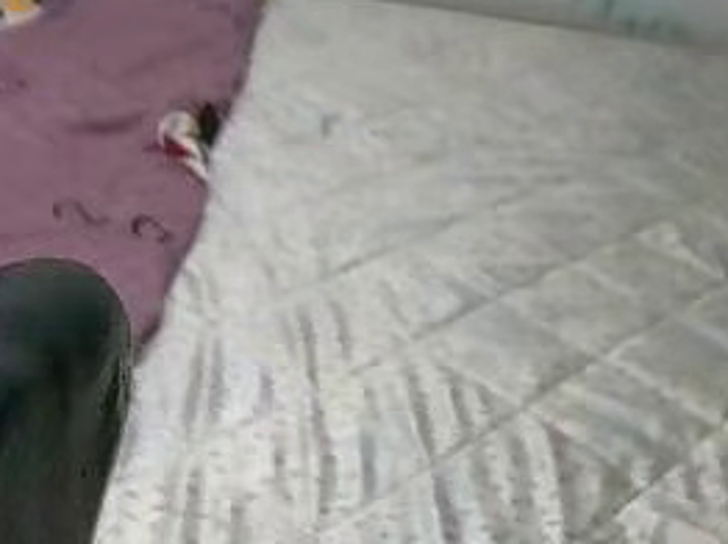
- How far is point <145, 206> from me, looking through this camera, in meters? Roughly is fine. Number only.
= 0.84
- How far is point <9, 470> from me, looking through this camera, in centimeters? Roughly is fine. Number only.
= 7
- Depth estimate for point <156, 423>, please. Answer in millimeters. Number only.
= 666
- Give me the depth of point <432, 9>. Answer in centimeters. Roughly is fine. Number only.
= 137
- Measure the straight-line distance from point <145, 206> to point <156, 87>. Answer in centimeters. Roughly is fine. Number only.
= 19
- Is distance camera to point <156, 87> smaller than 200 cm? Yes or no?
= Yes
